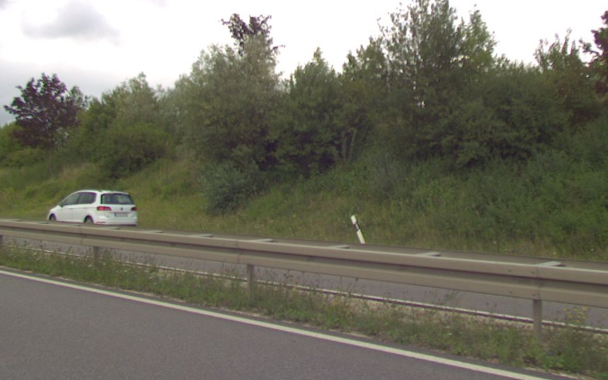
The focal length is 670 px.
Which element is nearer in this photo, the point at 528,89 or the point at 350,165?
the point at 528,89

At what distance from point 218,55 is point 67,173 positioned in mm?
23750

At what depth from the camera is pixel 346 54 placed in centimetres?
4092

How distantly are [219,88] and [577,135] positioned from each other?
16282 millimetres

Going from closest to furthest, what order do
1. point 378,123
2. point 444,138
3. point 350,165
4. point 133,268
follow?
1. point 133,268
2. point 444,138
3. point 350,165
4. point 378,123

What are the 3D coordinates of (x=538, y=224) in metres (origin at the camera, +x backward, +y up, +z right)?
(-20.52, -1.04, 7.27)

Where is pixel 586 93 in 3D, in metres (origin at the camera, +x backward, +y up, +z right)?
(-24.97, 3.56, 10.74)

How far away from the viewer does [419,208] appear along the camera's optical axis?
949 inches

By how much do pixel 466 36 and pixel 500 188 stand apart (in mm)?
6776

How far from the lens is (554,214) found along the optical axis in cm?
2080

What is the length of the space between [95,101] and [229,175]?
2963cm

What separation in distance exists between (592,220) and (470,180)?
5.68 m

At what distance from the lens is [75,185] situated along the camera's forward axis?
136 ft

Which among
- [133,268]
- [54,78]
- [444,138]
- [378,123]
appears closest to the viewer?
[133,268]

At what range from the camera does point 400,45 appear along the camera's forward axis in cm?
2835

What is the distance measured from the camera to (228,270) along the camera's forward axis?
12.3m

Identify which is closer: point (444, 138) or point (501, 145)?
point (501, 145)

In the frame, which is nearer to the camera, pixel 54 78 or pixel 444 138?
pixel 444 138

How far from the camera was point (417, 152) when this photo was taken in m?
26.6

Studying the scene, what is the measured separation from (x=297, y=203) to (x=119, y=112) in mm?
29043

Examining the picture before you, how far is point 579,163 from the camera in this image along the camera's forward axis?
73.8ft

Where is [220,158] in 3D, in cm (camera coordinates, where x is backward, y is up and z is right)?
(-3327, 153, -415)

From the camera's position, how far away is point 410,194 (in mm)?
25193
